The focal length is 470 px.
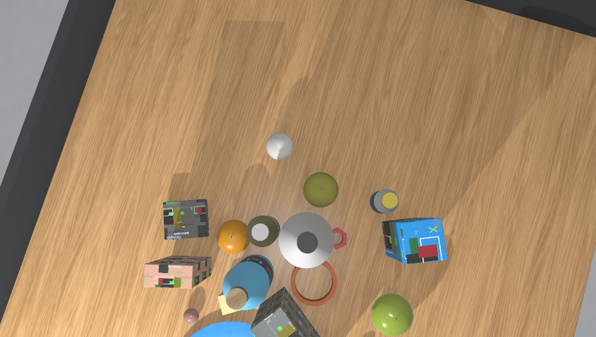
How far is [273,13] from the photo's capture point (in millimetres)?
1015

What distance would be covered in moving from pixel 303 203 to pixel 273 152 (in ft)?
0.42

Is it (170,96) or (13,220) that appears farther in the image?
(170,96)

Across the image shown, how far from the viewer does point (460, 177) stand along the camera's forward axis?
3.211 ft

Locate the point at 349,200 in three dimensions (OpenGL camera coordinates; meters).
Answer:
(0.108, -0.067, -0.974)

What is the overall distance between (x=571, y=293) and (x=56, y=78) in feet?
3.64

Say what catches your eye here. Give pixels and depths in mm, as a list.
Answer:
- ball (280, 146): 928 mm

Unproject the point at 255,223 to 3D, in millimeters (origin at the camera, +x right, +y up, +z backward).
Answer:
(-76, -99, -836)

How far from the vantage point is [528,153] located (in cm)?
98.4

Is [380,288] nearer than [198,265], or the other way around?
[198,265]

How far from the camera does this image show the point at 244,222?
0.97 meters

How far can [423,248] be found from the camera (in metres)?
0.78

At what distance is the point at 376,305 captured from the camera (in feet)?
2.96

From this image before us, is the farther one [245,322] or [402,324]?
[245,322]

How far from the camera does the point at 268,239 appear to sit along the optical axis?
32.81 inches

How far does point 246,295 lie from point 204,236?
305mm

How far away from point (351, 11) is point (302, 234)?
0.57 meters

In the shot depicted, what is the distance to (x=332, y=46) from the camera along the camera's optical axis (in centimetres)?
100.8
